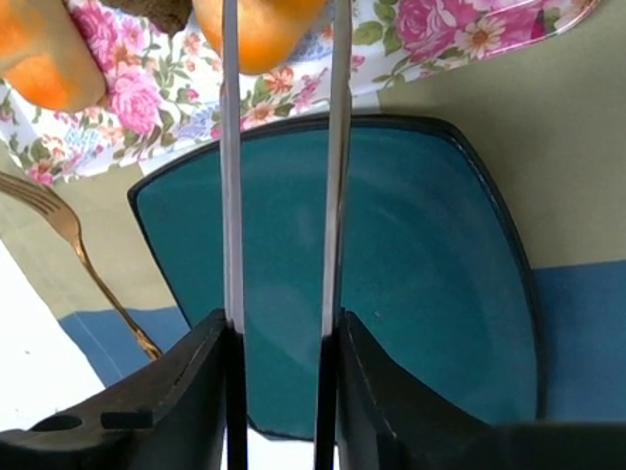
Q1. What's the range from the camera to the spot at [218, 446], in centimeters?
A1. That's 11.5cm.

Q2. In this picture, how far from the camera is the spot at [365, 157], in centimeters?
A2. It's about 21.0cm away.

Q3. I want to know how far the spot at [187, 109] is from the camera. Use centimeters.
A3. Estimated at 25.7cm.

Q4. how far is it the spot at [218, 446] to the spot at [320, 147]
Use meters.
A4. Estimated: 0.131m.

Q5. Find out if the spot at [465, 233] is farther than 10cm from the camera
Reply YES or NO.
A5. YES

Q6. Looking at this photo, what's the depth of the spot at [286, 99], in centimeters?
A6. The spot at [286, 99] sits about 22.4cm away.

